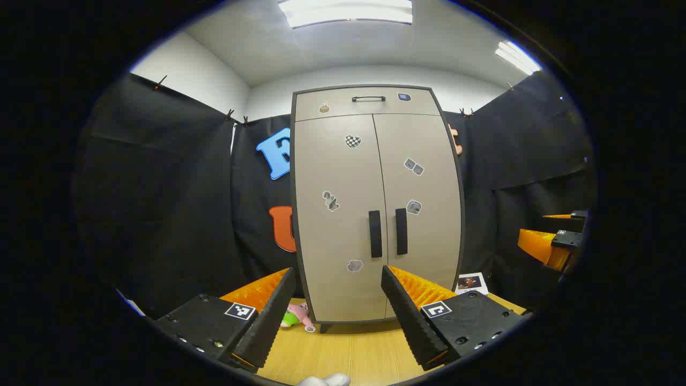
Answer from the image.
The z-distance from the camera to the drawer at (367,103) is 48.4 centimeters.
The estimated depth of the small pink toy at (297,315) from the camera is 54.0 centimeters.
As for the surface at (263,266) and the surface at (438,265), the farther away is the surface at (263,266).
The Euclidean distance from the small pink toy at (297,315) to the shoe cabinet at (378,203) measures 61.8 centimeters.
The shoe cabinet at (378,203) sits 46.4 centimeters from the camera.
